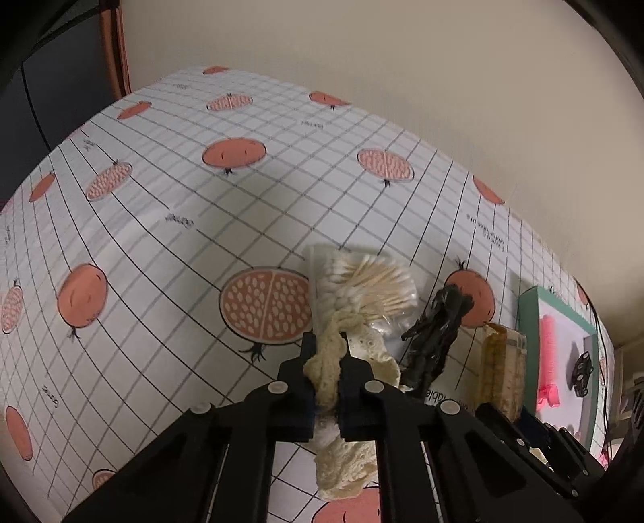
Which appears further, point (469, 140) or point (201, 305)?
point (469, 140)

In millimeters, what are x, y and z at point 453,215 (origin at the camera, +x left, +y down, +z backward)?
(-156, -72, -254)

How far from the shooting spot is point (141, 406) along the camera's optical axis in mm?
122

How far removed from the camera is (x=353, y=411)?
7.1cm

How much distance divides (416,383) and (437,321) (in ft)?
0.149

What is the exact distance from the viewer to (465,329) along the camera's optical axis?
19.2 centimetres

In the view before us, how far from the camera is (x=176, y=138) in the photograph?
24.2cm

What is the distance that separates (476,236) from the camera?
0.814 ft

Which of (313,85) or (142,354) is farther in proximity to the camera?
(313,85)

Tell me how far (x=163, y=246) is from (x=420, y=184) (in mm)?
282

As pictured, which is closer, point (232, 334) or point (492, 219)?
point (232, 334)

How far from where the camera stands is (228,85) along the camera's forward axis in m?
0.326

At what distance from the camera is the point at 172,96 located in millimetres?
297

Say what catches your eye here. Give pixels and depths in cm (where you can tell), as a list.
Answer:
- lace ribbon (334,463)
- cotton swabs (362,281): 15.6 cm
- bench (152,225): 18.4 cm
- wall (402,61)

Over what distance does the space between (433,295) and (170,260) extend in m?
0.225

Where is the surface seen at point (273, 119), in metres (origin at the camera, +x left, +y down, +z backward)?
(0.064, -0.213, -0.281)

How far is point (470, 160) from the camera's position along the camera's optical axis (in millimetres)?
326

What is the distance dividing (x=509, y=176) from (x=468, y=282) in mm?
261
